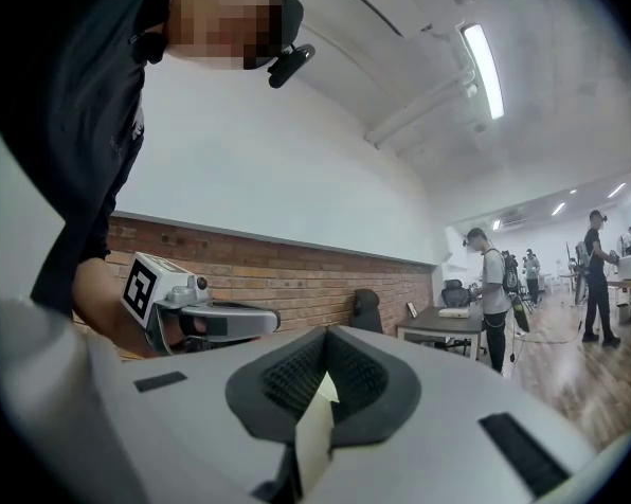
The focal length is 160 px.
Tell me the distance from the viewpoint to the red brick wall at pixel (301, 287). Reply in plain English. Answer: Maybe 3.1 ft.
